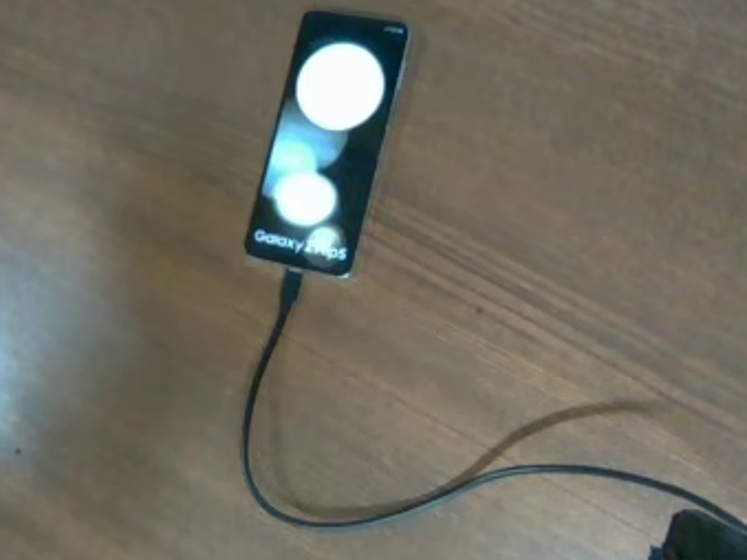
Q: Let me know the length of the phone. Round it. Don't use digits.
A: Seventeen centimetres
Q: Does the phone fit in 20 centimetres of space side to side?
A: Yes
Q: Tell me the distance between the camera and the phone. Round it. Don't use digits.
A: Forty-six centimetres
